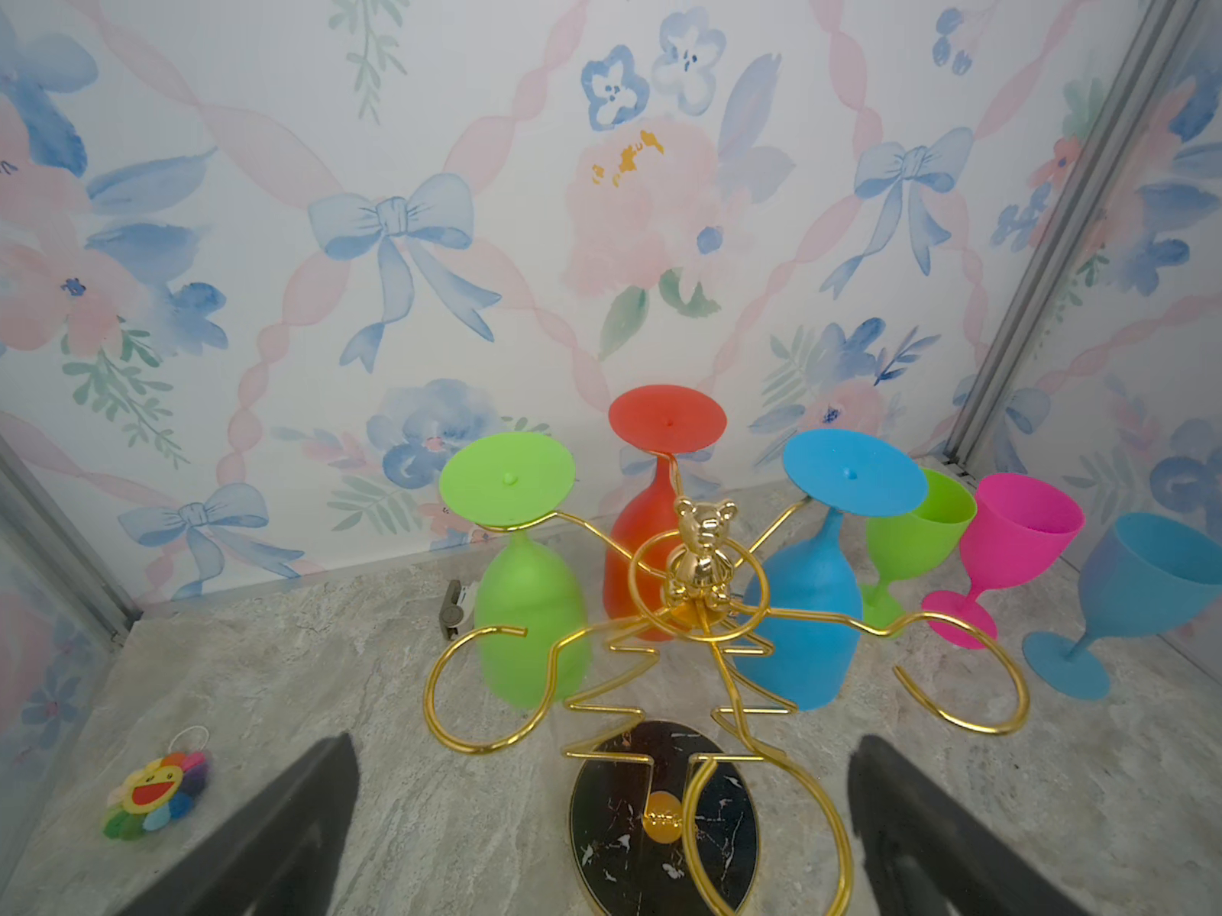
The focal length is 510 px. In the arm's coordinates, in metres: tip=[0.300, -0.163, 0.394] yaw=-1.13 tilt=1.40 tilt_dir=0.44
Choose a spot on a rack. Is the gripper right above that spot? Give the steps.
Rack: at (617, 825)
Going straight down, the gripper lands: below the picture
Error right in the picture ≈ 0.023 m
Error up in the picture ≈ 0.129 m
Picture right, in the arm's axes = (cos(yaw), sin(yaw)) = (cos(-1.13), sin(-1.13)) = (0.427, -0.904)
Picture up, in the arm's axes = (-sin(yaw), cos(yaw)) = (0.904, 0.427)
Move = error right × picture right + error up × picture up = 0.023 × (0.427, -0.904) + 0.129 × (0.904, 0.427) = (0.126, 0.034) m
New position = tip + move = (0.300, -0.163) + (0.126, 0.034) = (0.426, -0.129) m
Length of the move = √(0.126² + 0.034²) = 0.131 m
Lined up (within 0.02 m)? 0.131 ≥ 0.02, so no
